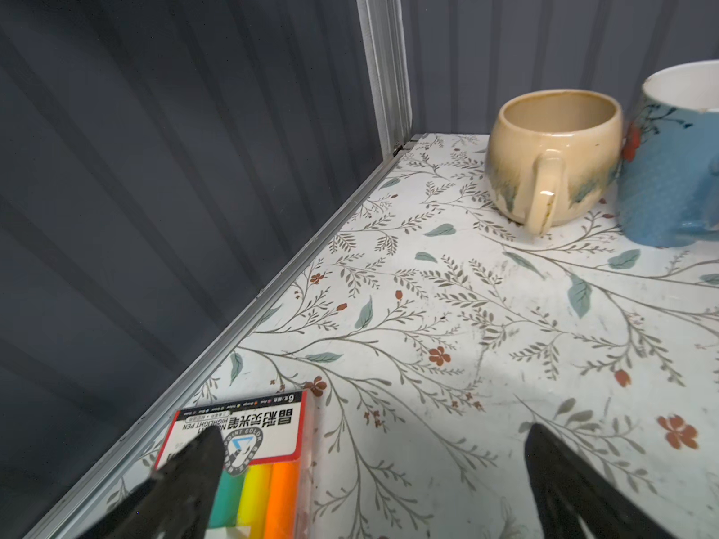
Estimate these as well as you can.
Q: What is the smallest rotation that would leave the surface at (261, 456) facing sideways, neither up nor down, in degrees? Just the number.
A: 88
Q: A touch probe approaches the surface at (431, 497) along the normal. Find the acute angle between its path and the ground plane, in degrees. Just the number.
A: 90
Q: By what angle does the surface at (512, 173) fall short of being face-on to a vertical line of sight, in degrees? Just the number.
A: 80
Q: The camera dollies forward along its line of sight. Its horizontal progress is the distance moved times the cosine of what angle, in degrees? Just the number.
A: 42
